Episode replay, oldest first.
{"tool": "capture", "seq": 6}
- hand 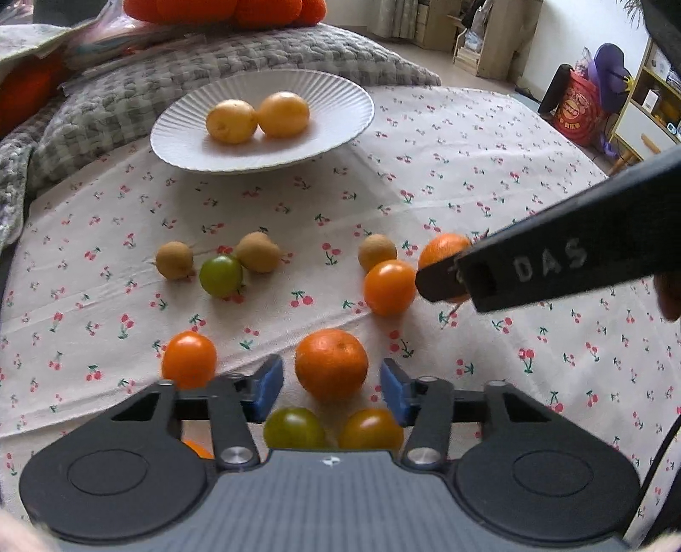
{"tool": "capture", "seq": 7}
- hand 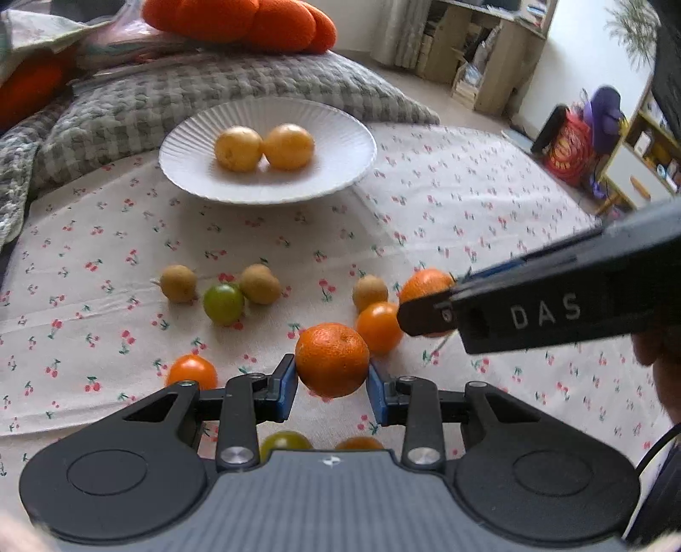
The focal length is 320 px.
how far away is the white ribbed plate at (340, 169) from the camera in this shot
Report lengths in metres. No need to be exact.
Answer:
0.28 metres
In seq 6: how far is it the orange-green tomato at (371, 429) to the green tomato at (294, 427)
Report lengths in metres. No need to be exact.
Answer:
0.04 metres
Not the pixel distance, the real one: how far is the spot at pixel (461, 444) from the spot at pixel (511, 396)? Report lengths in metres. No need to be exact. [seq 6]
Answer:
0.09 metres
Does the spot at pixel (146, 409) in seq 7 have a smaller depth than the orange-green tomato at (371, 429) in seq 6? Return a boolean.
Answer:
true
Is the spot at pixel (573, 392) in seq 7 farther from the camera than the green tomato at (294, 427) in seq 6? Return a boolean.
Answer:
true
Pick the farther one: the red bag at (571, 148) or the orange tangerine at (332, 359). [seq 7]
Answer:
the red bag
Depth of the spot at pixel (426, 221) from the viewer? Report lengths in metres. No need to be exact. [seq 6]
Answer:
0.23 metres
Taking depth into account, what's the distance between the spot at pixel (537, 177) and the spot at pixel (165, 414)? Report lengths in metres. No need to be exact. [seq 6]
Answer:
0.40 metres
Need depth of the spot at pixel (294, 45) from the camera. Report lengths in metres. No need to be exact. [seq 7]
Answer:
0.39 metres
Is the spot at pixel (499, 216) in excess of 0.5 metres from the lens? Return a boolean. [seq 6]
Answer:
false
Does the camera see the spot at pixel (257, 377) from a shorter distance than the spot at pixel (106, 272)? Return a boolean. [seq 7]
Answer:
true
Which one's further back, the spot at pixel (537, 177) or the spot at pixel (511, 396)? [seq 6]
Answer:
the spot at pixel (537, 177)
